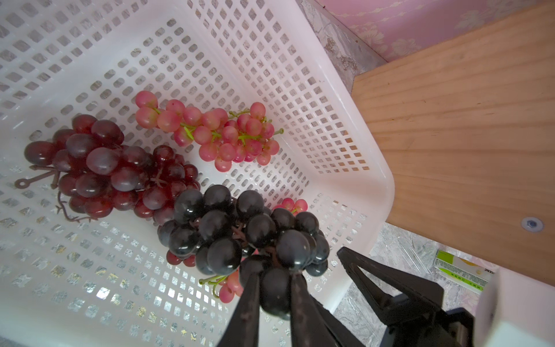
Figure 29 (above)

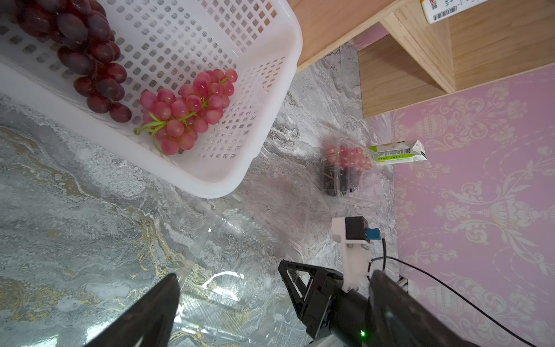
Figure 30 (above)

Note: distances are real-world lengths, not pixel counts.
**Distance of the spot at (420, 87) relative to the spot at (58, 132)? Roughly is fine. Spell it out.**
sixty-seven centimetres

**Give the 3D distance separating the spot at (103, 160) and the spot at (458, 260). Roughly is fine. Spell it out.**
ninety-three centimetres

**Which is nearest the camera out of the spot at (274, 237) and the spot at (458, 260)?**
the spot at (274, 237)

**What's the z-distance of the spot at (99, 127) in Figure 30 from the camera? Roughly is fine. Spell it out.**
thirteen centimetres

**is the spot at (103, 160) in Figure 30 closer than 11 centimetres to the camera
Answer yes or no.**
no

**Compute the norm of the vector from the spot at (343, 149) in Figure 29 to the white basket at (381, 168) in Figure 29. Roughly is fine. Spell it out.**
five centimetres

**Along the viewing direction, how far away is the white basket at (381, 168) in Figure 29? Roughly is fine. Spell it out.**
twenty-two centimetres

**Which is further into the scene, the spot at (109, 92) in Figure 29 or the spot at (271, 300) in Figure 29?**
the spot at (109, 92) in Figure 29

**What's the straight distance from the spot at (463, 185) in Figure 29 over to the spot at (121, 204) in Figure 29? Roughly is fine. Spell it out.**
thirty centimetres

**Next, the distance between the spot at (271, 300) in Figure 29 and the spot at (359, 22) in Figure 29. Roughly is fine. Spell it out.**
thirty-eight centimetres

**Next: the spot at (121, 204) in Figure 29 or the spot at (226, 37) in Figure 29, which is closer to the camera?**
the spot at (121, 204) in Figure 29

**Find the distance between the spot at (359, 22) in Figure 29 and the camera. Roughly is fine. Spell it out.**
thirty-one centimetres

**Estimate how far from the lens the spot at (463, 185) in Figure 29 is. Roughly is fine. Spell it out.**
eighteen centimetres

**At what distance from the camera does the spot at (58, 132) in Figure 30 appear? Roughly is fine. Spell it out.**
nineteen centimetres

